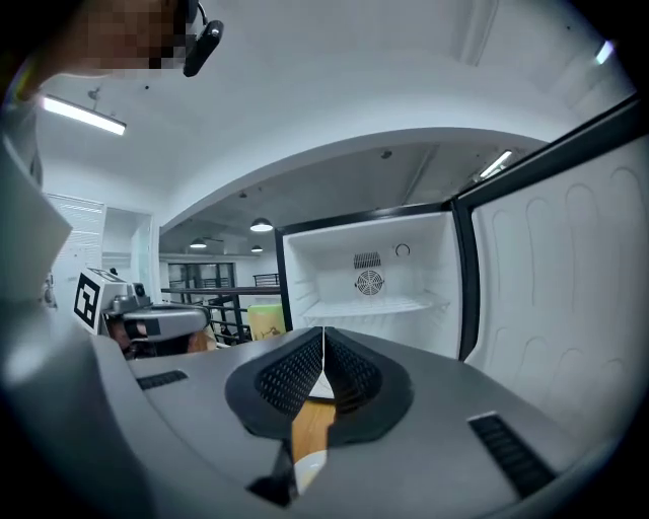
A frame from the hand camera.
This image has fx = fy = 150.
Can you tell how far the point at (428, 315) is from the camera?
39.4 cm

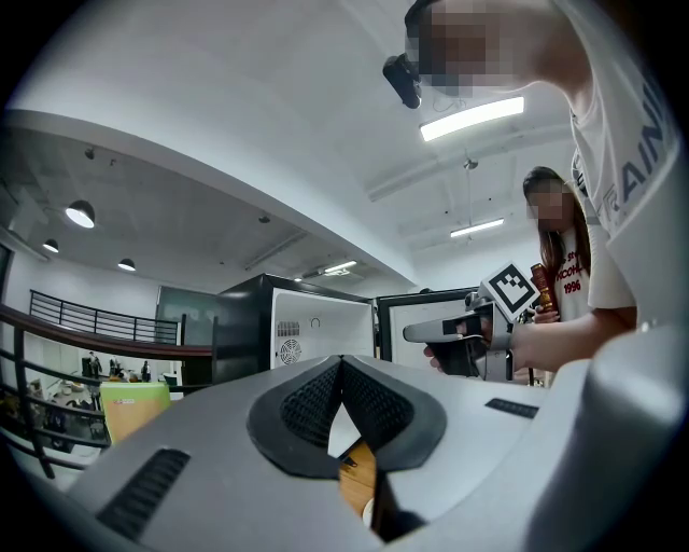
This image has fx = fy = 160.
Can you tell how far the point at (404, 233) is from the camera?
410.6 cm

